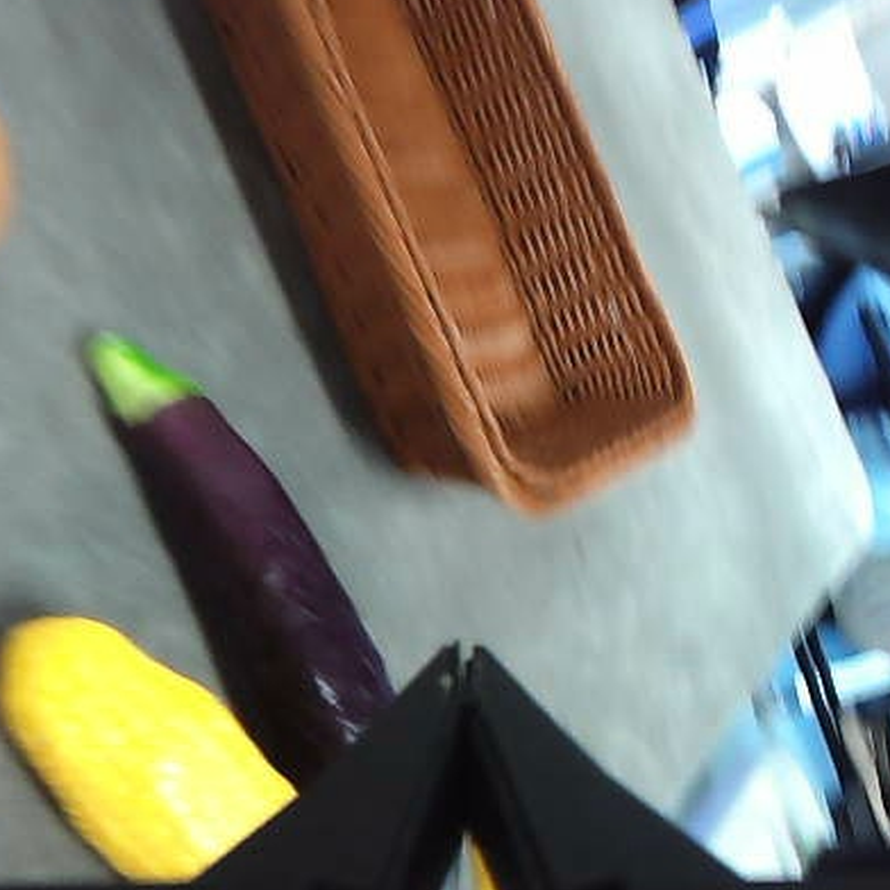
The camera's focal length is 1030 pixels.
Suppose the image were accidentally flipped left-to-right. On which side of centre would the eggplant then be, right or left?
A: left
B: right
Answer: B
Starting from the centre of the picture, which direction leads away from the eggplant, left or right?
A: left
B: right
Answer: B
